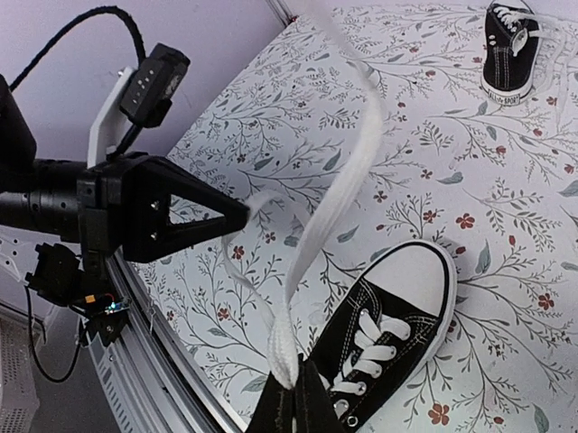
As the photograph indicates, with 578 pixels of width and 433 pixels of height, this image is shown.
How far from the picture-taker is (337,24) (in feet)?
1.849

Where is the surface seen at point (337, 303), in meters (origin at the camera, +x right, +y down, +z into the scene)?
(0.043, 0.082, 0.276)

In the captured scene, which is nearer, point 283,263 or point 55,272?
point 283,263

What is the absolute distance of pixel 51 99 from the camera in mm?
458

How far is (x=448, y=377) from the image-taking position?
0.641 ft

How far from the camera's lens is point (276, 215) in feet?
1.211

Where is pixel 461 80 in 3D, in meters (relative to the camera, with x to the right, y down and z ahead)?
(0.223, -0.175, 0.333)

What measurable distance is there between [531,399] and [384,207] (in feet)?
0.745

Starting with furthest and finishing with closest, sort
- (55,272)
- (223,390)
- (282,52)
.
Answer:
1. (282,52)
2. (55,272)
3. (223,390)

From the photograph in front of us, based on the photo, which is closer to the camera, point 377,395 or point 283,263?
point 377,395

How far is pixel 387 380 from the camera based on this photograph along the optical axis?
18.8 cm

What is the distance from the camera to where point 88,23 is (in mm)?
444

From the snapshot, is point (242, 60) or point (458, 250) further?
point (242, 60)

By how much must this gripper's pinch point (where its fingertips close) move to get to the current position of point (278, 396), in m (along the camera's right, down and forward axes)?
(-0.004, -0.005, -0.023)

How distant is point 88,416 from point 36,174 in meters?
0.419

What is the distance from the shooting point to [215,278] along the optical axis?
365 millimetres

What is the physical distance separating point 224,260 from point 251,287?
0.188 feet

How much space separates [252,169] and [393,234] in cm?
23.3

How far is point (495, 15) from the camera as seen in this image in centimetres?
31.1

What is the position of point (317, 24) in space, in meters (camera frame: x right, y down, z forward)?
(0.062, -0.432, 0.608)

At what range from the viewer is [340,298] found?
278 mm

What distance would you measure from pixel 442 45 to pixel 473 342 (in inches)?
16.24

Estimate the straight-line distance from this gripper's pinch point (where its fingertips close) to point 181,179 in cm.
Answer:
14.4

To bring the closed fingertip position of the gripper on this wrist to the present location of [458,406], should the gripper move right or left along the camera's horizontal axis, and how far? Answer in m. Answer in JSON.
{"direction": "right", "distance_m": 0.127}

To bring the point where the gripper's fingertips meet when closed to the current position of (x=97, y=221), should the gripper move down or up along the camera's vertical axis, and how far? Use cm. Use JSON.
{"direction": "up", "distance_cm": 4.9}

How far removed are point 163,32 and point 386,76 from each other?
1.614 ft

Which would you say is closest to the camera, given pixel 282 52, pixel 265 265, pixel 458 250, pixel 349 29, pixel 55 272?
pixel 458 250
